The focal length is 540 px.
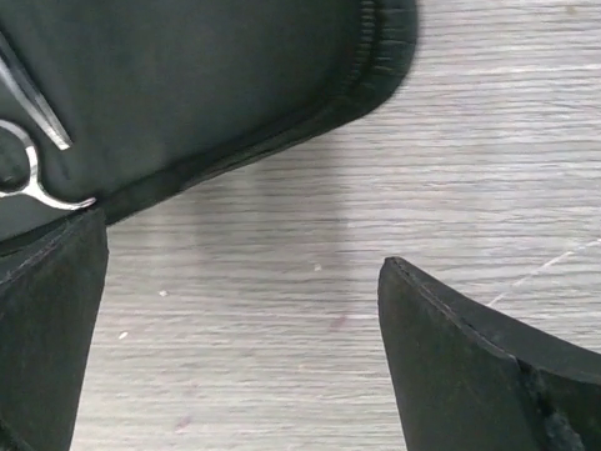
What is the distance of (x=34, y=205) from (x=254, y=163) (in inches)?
2.98

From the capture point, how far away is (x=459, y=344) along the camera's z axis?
9.6cm

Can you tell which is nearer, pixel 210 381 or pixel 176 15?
pixel 176 15

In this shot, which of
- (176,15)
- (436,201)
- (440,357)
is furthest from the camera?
(436,201)

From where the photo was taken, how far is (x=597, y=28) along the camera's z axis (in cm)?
17.6

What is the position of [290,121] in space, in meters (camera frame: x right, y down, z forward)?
(-0.003, -0.032, 0.167)

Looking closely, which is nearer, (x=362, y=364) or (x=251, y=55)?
(x=251, y=55)

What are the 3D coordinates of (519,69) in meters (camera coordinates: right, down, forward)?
(0.070, -0.050, 0.178)

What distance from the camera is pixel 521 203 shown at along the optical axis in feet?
0.626

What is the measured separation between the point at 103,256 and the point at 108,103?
51 mm

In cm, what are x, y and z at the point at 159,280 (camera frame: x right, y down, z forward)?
(-5.1, 2.0, 19.2)

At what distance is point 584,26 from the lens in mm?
176

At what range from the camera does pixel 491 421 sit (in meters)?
0.085

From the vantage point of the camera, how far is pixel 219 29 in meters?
0.165

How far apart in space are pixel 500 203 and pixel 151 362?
13.8 centimetres

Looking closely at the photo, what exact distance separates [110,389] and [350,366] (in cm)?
9.2

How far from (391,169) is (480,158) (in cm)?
2.9

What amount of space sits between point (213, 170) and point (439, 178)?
76 millimetres

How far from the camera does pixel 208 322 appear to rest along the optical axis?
0.198 m

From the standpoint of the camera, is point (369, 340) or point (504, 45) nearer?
point (504, 45)

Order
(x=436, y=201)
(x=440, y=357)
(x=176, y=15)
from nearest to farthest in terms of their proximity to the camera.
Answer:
1. (x=440, y=357)
2. (x=176, y=15)
3. (x=436, y=201)

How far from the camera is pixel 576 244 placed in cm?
19.6

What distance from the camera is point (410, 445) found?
124 millimetres
